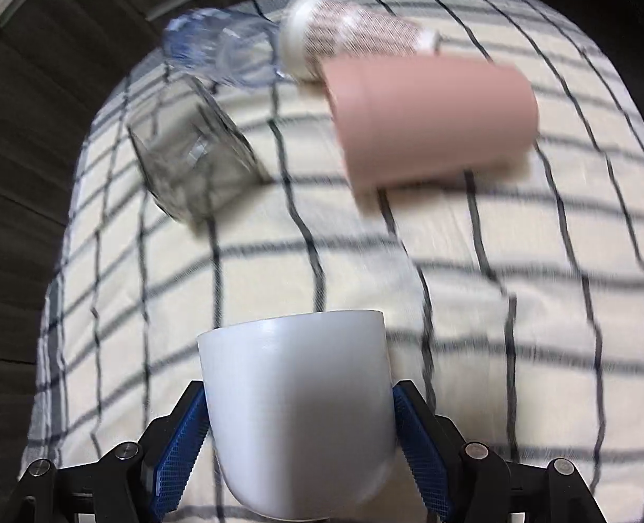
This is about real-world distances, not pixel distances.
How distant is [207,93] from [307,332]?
7.18 inches

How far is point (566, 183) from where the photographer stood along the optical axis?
0.156 meters

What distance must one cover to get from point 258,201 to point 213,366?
13.0cm

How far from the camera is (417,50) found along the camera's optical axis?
0.157m

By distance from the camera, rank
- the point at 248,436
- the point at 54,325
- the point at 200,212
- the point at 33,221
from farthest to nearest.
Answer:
the point at 33,221 > the point at 54,325 > the point at 200,212 > the point at 248,436

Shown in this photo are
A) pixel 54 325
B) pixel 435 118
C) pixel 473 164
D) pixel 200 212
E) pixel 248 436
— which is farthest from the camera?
pixel 54 325

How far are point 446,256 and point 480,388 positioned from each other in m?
0.069

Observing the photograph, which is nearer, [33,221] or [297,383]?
[297,383]

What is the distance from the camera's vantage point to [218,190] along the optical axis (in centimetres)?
19.3

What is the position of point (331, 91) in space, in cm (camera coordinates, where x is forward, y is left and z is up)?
(12.5, -0.5, 7.3)

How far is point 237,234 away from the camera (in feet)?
0.642

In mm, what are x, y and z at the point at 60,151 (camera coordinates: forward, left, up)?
(703, 775, 371)

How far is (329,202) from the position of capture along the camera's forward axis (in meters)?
0.187

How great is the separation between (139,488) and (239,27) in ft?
0.919

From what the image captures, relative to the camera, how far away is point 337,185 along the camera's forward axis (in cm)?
19.0

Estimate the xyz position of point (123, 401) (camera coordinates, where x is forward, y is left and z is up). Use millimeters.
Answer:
(177, 137, -93)

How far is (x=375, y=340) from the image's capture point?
95mm

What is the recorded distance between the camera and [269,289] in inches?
7.01

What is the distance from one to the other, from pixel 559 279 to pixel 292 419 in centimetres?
15.4

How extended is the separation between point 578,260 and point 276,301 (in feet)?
0.573

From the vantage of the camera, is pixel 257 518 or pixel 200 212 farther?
pixel 200 212

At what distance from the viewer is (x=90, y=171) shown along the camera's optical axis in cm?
27.4

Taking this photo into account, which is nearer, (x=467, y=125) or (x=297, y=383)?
(x=297, y=383)
